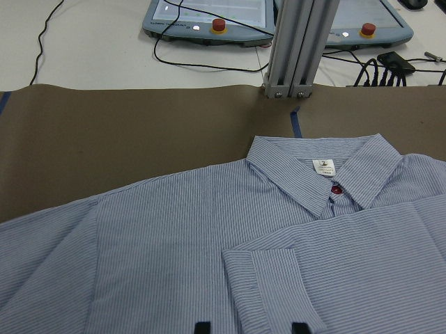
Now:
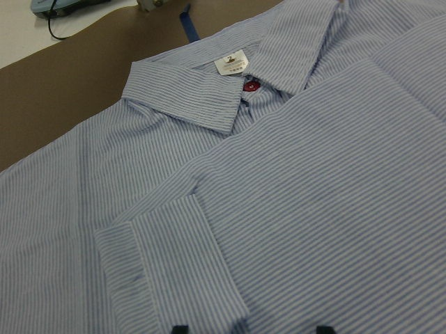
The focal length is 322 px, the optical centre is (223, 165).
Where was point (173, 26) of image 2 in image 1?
[285, 118]
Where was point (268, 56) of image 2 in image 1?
[350, 173]
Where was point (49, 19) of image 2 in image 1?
[155, 40]
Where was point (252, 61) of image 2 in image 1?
[340, 173]
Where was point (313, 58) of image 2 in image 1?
[379, 188]
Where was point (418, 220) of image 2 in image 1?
[421, 314]
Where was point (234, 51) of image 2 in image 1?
[327, 159]
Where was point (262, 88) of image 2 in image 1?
[343, 194]
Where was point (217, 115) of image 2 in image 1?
[311, 201]
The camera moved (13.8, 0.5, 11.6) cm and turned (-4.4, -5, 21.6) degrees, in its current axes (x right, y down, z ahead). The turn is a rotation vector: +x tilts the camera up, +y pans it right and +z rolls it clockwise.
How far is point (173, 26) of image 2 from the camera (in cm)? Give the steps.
Same point in image 1: (285, 118)
Lens distortion: small
Corrected for the turn = (285, 118) rotated by (4.4, 5, -21.6) degrees = (288, 66)
Parallax in x = 288 − 173 = 115 px
Pixels from centre = 288 − 223 = 65 px
Depth = (focal length × move right − pixels from centre × move ahead) ÷ parallax = (322 × 13.8 − 65 × 11.6) ÷ 115 = (4443.6 − 754) ÷ 115 = 3689.6 ÷ 115 = 32.1 cm
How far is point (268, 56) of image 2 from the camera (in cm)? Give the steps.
Same point in image 1: (350, 173)
Lens distortion: small
Corrected for the turn = (350, 173) rotated by (4.4, 5, -21.6) degrees = (373, 94)
Parallax in x = 373 − 268 = 105 px
Pixels from centre = 373 − 223 = 150 px
Depth = (focal length × move right − pixels from centre × move ahead) ÷ parallax = (322 × 13.8 − 150 × 11.6) ÷ 105 = (4443.6 − 1740) ÷ 105 = 2703.6 ÷ 105 = 25.7 cm
